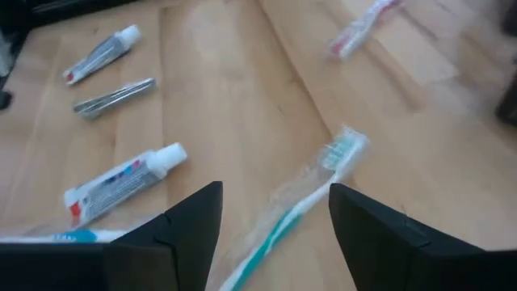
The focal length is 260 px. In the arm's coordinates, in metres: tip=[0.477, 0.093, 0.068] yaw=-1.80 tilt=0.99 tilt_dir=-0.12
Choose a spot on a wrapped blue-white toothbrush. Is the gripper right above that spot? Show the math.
Wrapped blue-white toothbrush: at (303, 202)
Spot straight below the gripper: (290, 243)
Gap right in the image ≈ 0.011 m
Gap up in the image ≈ 0.026 m
Image right, in the arm's axes = (cos(yaw), sin(yaw)) = (cos(-1.80), sin(-1.80)) = (-0.227, -0.974)
Image up, in the arm's axes = (-sin(yaw), cos(yaw)) = (0.974, -0.227)
Move = gap right × image right + gap up × image up = 0.011 × (-0.227, -0.974) + 0.026 × (0.974, -0.227) = (0.023, -0.017) m
Goal = tip + move = (0.477, 0.093) + (0.023, -0.017) = (0.500, 0.076) m
Length of the move = √(0.023² + (-0.017)²) = 0.029 m
Lined up (within 0.02 m)? 0.029 ≥ 0.02, so no
